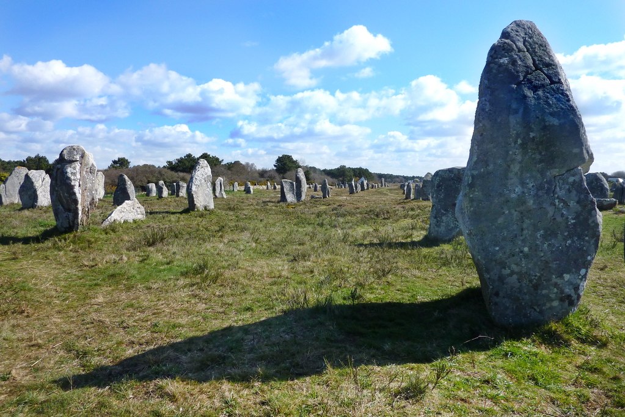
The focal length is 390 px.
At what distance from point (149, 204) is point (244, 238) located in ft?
41.2

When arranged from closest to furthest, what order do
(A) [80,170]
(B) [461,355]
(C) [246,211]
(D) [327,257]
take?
(B) [461,355]
(D) [327,257]
(A) [80,170]
(C) [246,211]

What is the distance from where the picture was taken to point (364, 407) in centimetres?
311

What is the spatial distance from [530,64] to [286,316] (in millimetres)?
4320

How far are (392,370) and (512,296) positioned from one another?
6.20ft

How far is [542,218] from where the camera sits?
451 cm

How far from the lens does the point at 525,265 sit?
454cm

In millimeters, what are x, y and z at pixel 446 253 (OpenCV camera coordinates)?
(2987, 1005, 8703)

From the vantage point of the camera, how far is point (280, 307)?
5.56 meters

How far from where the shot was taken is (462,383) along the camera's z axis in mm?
3516

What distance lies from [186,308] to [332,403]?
3.10 meters

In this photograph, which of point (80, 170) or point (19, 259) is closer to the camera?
point (19, 259)

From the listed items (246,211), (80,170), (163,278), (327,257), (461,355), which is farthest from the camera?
(246,211)

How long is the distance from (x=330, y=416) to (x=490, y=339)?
227 cm

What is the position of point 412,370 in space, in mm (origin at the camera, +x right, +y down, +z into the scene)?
(955, 1553, 3758)

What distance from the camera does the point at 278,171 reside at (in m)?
66.6

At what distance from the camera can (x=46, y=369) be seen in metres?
3.90

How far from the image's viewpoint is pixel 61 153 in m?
10.3

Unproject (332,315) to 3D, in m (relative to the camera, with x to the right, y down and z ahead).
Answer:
(0.26, 1.41, 5.15)

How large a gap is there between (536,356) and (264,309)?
3323mm

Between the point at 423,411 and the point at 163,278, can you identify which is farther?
the point at 163,278

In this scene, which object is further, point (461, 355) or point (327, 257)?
point (327, 257)

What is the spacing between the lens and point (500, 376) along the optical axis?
3641mm
